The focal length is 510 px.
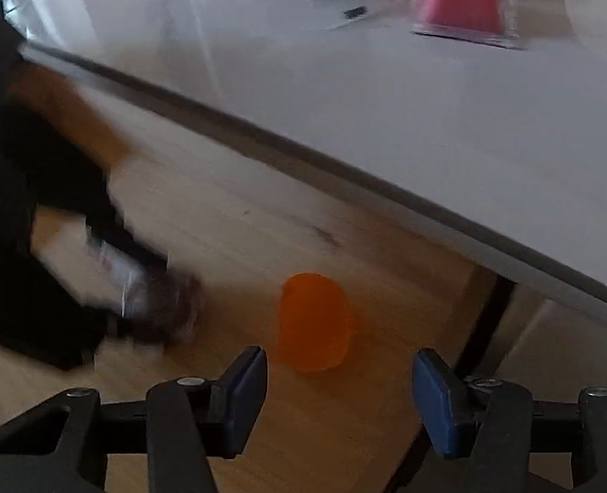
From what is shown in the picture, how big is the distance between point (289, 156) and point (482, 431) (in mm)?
93

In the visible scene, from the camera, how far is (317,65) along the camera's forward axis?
0.161 metres

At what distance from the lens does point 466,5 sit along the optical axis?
0.166 m

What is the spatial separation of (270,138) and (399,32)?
0.217ft

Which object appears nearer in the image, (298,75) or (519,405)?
(519,405)

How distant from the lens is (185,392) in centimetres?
9.3

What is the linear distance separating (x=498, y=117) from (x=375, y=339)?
6.22 inches

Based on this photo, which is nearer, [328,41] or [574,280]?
[574,280]

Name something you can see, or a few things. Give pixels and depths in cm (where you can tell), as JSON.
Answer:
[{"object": "drawer", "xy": [387, 283]}, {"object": "grey marble counter", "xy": [469, 119], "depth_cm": 14.3}, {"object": "candy", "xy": [162, 289]}, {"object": "orange cup", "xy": [315, 324], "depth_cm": 28.1}]

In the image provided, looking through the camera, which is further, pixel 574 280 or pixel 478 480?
pixel 574 280

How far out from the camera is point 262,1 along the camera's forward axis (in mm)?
187

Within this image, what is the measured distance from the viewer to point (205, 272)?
0.306 m

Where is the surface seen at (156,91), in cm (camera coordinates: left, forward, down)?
(5.1, 16.5, -5.3)

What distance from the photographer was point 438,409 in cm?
9.7

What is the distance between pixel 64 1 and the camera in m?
0.215

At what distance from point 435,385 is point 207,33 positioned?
148 millimetres

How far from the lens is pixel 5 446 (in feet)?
0.223

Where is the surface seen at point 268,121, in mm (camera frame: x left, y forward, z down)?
(11, 150, -38)
